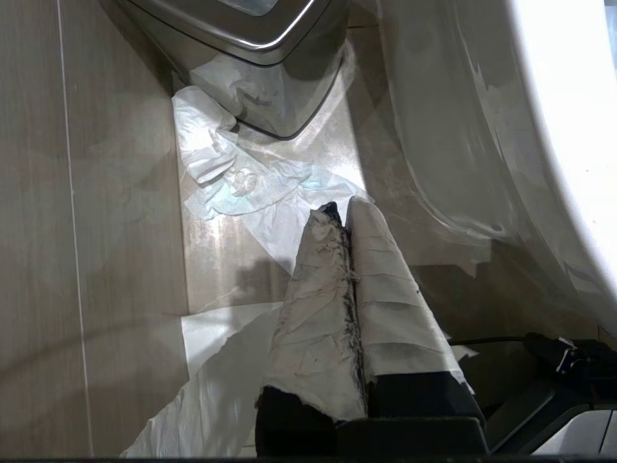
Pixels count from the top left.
**Question:** camera distance: the spot at pixel [207, 78] less than the spot at pixel [387, 65]? (yes/no)
**Answer:** Yes.

**Question:** camera distance: the spot at pixel [104, 78] less than the spot at pixel [579, 142]? (yes/no)
**Answer:** No.

**Question:** camera distance: the spot at pixel [272, 90] less than the spot at pixel [198, 199]? (yes/no)
**Answer:** Yes.

**Question:** Is the separation between the spot at pixel [484, 103] and the camera under 11 centimetres? (yes/no)
**Answer:** No.

**Question:** distance the spot at pixel [387, 65] and the spot at pixel [198, 199]
**Answer:** Roughly 37.8 centimetres.

**Question:** Based on this photo, what's the distance between the spot at pixel [104, 78] and the spot at pixel [484, 103]?
**Answer:** Roughly 39.5 centimetres.

